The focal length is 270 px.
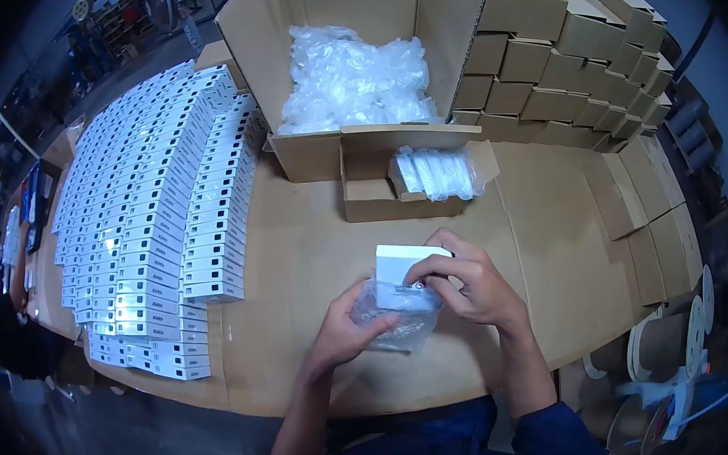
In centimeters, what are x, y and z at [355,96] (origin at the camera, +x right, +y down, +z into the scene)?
(-1.9, -26.0, 48.2)

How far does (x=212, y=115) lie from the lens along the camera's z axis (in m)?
0.484

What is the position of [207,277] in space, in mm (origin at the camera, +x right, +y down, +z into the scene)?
(-258, 81, 374)

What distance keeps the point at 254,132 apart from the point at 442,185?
0.404m

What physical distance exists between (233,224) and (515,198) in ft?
1.896

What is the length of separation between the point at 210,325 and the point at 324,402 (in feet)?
0.884

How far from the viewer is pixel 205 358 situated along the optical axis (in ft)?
1.267

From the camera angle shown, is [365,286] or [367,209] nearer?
[365,286]

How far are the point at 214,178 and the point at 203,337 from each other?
303 mm

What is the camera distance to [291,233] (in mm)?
481

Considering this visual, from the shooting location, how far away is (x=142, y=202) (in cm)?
32.9

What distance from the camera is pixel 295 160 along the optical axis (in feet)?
1.507

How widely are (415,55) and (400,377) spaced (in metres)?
0.600

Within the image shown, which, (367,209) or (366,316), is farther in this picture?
(367,209)

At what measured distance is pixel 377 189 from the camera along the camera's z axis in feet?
1.679

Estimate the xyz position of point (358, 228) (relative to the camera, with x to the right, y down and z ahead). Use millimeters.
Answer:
(-10, 2, 488)

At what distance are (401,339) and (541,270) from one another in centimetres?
34.9

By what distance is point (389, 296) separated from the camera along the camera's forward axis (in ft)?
1.043

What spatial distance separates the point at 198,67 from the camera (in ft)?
1.418

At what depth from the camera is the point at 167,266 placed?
13.51 inches
